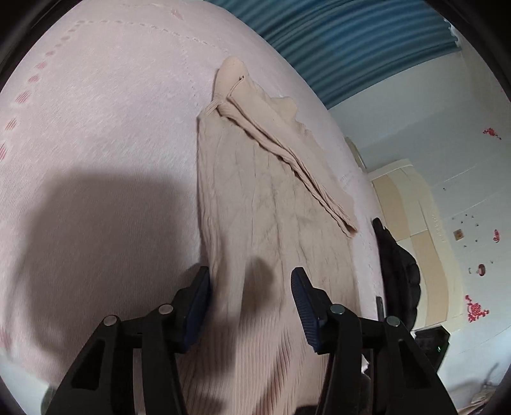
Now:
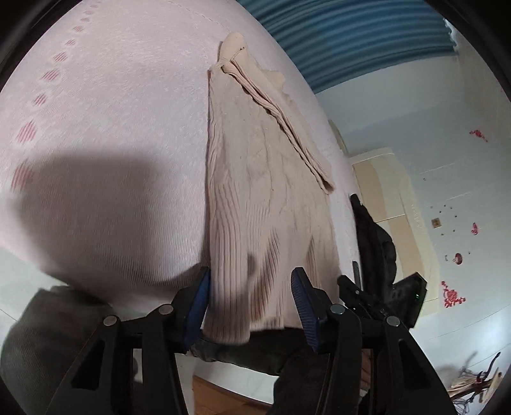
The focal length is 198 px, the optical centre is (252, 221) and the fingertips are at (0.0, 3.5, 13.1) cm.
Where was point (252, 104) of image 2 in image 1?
[258, 154]
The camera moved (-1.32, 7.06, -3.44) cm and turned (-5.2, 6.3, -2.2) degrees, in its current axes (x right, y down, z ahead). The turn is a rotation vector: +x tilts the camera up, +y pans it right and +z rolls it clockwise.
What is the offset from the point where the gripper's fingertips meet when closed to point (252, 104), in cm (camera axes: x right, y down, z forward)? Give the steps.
Match in image 1: (258, 154)
Lens distortion: too large to triangulate
Depth ≈ 25.1 cm
Right of the camera ≈ 0.1 cm
Down from the camera ≈ -17.1 cm
From the fingertips = (right, down, depth) - fingertips = (0.1, -17.1, 25.1) - (0.0, 3.5, 13.1) = (0.1, -20.6, 12.0) cm
Between the fingers? no
